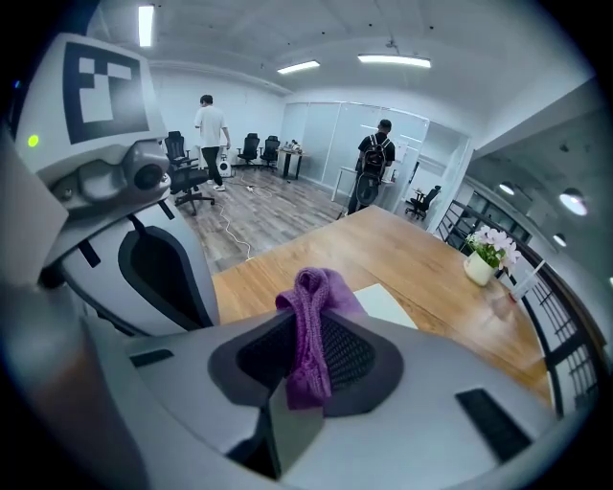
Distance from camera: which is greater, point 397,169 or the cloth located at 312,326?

point 397,169

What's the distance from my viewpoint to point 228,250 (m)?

1.224 meters

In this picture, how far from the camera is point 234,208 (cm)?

189.0 centimeters

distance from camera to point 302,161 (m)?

3.845 meters

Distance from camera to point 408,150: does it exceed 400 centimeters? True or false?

false

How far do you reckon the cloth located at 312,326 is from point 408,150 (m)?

3.707 meters

